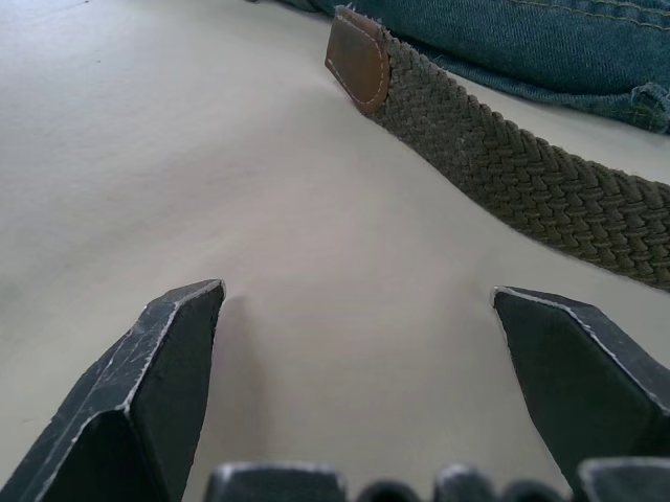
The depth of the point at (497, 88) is 7.4 in.
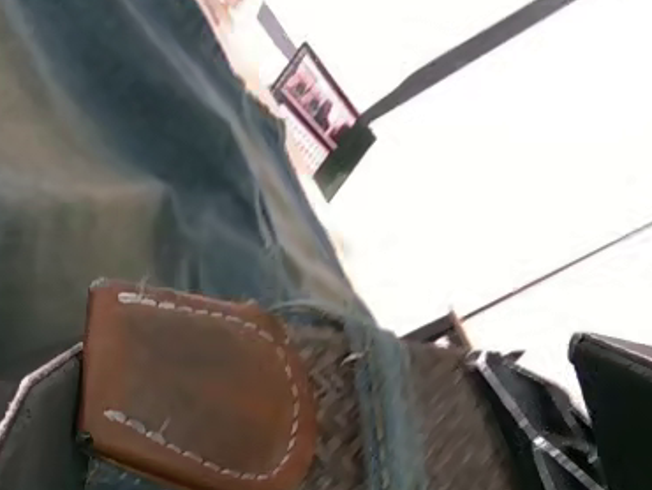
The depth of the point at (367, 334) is 5.0 in.
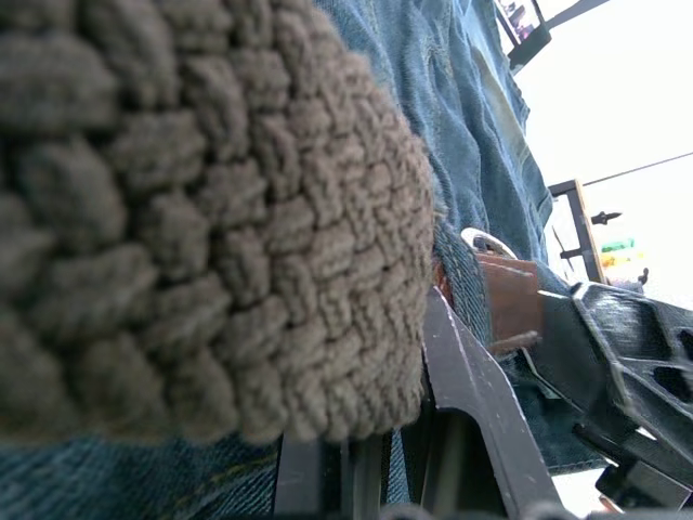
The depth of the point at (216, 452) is 3.6 in.
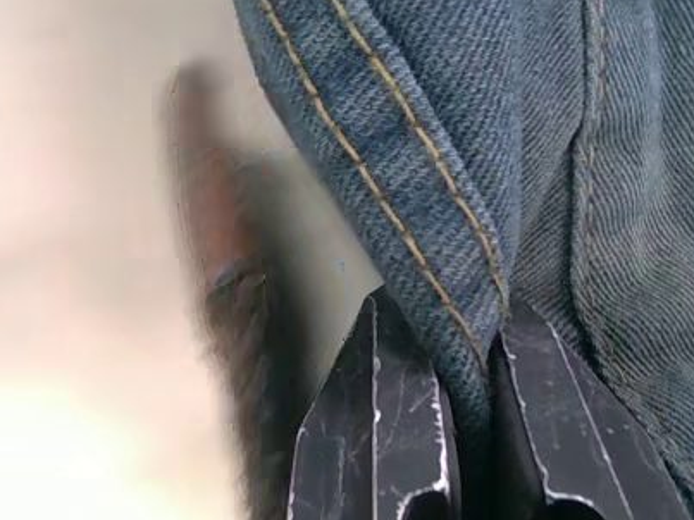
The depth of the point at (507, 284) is 2.9 in.
